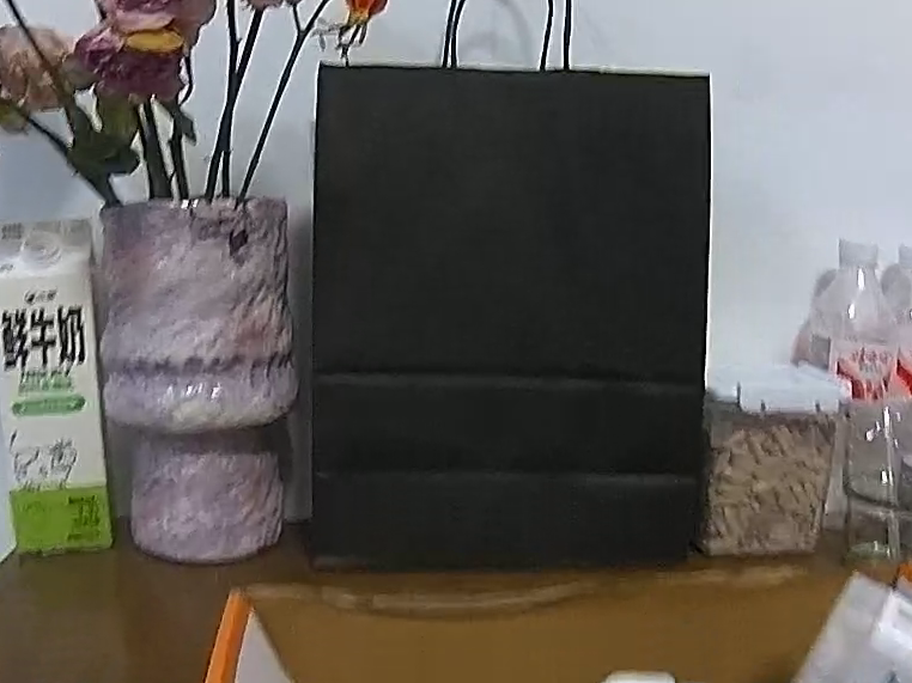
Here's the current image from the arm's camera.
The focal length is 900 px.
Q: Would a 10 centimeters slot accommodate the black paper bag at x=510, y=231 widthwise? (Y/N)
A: N
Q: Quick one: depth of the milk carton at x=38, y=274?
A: The camera is 56.5 centimeters from the milk carton at x=38, y=274.
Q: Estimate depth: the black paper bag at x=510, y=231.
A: Looks like 54.1 centimeters.
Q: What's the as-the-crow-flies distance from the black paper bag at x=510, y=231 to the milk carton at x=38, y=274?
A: Straight line: 31.4 centimeters.
